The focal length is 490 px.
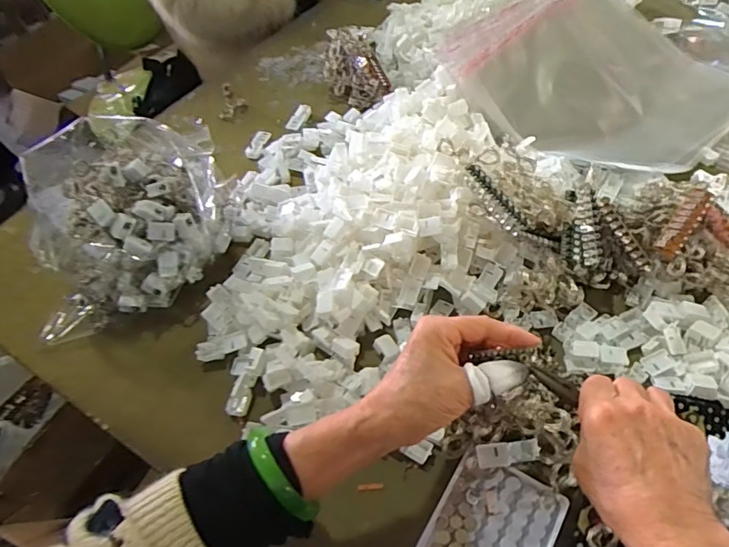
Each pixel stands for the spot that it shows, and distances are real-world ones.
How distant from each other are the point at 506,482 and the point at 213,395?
0.30 m

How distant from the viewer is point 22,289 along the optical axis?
0.68 meters

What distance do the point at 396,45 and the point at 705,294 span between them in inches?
24.19

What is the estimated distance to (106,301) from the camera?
571mm

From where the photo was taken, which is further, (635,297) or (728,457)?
(635,297)

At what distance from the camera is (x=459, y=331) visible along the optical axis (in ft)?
1.14

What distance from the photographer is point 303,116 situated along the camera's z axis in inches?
30.90

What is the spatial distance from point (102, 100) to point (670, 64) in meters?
1.29

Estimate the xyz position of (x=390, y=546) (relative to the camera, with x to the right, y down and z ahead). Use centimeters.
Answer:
(2.2, 23.0, 41.1)

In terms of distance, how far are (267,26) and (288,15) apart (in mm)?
52

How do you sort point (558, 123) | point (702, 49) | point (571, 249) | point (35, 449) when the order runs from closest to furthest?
point (571, 249), point (558, 123), point (702, 49), point (35, 449)

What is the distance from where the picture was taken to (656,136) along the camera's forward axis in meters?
0.70

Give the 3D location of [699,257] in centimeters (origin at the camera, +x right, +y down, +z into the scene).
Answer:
(36.2, -1.7, 50.9)

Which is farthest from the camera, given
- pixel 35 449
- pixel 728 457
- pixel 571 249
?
pixel 35 449

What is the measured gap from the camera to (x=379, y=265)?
52.0cm

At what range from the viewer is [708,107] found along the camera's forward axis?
0.70 metres

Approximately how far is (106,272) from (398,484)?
14.98 inches

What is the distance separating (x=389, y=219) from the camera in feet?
1.72

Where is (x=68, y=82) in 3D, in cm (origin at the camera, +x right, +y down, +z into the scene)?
(-116.3, -75.1, 199.0)

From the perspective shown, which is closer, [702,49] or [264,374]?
[264,374]

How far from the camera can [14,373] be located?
118.5 cm

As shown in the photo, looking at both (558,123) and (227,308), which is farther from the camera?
(558,123)

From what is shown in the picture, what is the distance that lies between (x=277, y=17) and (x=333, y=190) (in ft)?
2.26
